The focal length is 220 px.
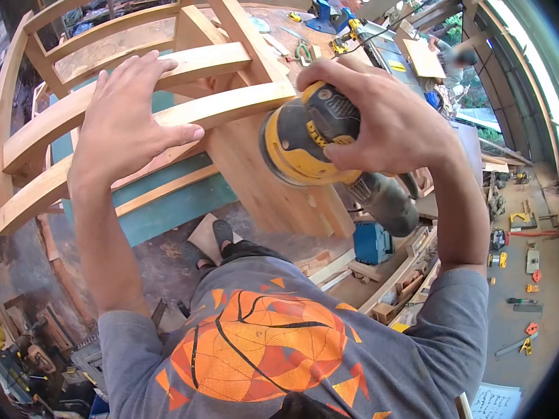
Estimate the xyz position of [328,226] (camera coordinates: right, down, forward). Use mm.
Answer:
(84, 29, 358)

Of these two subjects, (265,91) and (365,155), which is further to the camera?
(265,91)

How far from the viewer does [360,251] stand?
6.471 ft

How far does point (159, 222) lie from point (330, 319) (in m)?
0.546

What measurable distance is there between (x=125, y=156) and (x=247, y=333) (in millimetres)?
228

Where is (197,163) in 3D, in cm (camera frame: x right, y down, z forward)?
(-25.3, -14.4, 62.5)

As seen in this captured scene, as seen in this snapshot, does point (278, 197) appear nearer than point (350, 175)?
No

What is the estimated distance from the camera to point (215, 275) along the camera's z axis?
510 mm

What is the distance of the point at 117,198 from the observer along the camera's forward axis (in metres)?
0.506

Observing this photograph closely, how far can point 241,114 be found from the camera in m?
0.231

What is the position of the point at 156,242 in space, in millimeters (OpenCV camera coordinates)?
(-843, 231, 1299)

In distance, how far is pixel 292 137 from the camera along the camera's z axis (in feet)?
0.735

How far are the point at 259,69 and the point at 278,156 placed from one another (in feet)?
0.415

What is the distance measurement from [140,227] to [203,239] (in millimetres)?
734

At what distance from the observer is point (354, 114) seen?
6.46 inches

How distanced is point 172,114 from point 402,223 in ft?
1.068

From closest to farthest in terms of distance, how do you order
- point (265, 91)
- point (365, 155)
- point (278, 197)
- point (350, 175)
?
point (365, 155) < point (265, 91) < point (350, 175) < point (278, 197)

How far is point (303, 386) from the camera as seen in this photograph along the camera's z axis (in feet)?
0.446

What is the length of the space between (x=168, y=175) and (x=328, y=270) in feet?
5.568

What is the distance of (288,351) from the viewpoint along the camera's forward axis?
0.587ft

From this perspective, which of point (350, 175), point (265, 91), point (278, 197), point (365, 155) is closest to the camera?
point (365, 155)

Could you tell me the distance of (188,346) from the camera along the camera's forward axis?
8.00 inches

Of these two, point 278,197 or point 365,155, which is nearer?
point 365,155
